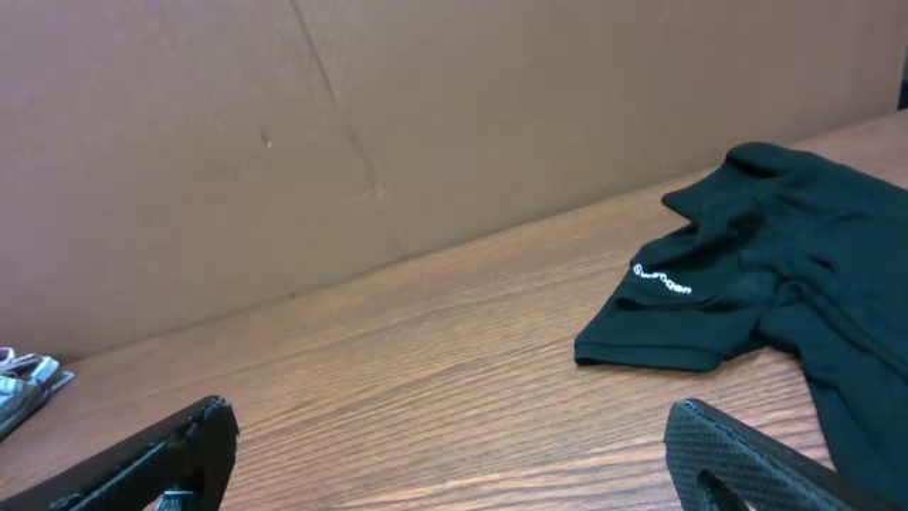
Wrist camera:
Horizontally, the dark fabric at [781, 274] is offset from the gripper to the right.
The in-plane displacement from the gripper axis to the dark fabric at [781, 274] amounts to 24.5 centimeters to the right and 8.4 centimeters down.
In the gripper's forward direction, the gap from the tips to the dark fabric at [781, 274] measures 23.3 centimeters.
